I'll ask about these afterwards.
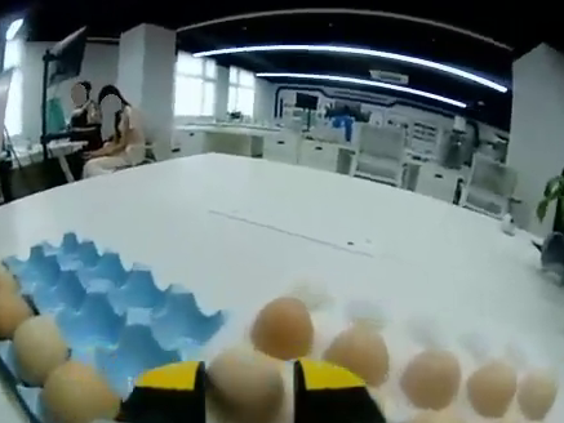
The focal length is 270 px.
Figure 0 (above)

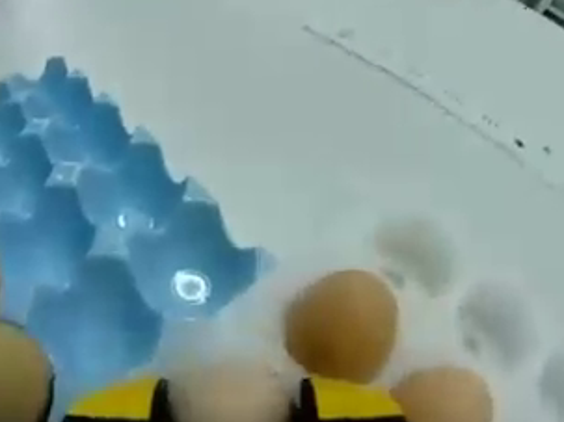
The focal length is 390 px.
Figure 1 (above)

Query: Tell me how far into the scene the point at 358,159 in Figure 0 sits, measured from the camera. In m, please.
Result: approximately 2.37 meters
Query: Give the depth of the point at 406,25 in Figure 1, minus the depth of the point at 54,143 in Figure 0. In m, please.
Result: -1.03 meters
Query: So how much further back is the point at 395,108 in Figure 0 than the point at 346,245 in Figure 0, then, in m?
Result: approximately 5.51 meters
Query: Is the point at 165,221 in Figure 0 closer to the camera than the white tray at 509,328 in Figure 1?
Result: no
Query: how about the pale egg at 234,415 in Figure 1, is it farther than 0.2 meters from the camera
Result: no
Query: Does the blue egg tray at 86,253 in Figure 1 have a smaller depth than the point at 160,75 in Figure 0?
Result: yes
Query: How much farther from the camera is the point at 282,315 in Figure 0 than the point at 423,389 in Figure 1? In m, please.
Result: 0.04 meters
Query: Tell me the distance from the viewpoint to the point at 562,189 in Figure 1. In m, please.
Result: approximately 0.26 meters
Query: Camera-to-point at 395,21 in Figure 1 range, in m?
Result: approximately 0.42 meters
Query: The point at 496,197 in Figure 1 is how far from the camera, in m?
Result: approximately 0.24 meters
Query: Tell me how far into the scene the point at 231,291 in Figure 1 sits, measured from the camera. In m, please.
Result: approximately 0.15 meters
